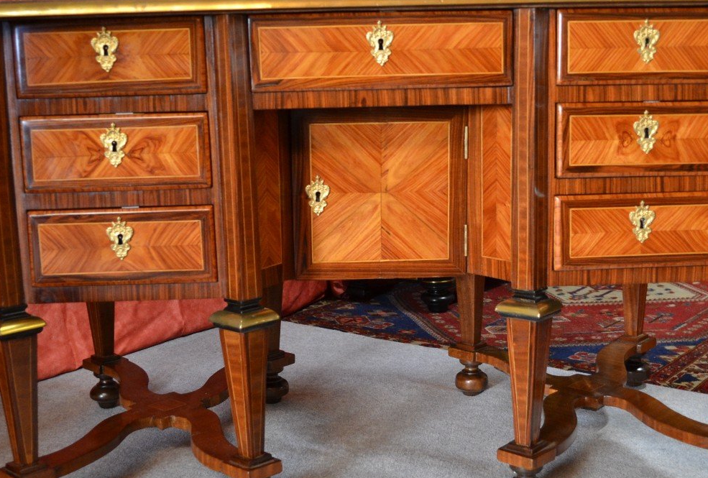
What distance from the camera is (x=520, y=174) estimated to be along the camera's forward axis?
167 cm

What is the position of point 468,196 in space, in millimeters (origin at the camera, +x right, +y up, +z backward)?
(275, 102, -2016)

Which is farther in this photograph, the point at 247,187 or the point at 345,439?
the point at 345,439

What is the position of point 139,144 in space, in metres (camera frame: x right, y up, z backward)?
(-0.43, 0.19, -1.69)

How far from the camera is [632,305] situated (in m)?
2.39

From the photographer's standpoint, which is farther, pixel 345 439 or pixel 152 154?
pixel 345 439

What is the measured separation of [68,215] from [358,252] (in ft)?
2.20

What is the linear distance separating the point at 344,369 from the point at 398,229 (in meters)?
0.88

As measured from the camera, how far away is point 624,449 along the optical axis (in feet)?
6.70

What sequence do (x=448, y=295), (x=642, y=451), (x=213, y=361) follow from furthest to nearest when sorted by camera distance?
(x=448, y=295), (x=213, y=361), (x=642, y=451)

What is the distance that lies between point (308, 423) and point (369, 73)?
1.04m

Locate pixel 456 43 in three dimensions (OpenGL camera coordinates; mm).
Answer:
(203, 386, -1663)

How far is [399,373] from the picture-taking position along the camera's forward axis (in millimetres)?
2695

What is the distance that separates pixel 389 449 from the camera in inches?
81.9

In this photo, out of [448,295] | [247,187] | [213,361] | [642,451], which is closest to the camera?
[247,187]

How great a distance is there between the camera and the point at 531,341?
1.69 m

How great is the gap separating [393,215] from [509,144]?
35cm

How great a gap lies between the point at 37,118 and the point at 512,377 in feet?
3.58

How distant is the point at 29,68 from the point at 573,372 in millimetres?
1848

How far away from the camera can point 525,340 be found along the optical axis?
66.7 inches

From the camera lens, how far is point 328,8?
5.34 ft

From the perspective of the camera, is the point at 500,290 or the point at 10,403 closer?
the point at 10,403

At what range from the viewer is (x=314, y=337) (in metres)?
3.18
